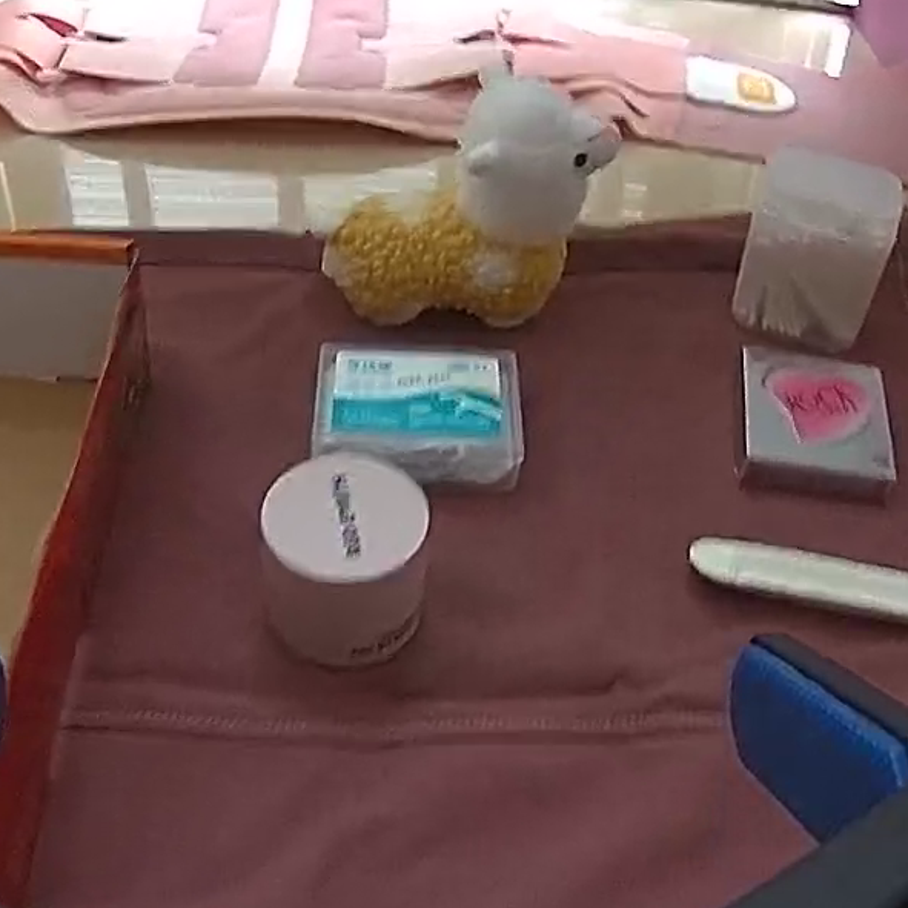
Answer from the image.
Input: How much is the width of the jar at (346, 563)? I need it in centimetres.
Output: Approximately 5.3 cm.
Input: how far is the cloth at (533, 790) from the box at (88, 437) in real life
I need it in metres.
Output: Looks like 0.185 m.
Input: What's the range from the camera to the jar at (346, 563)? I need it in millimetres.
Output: It's roughly 358 mm from the lens.
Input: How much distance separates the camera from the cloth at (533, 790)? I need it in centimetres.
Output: 34.8 cm.
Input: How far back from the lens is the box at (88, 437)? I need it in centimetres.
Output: Looks like 37.3 cm.
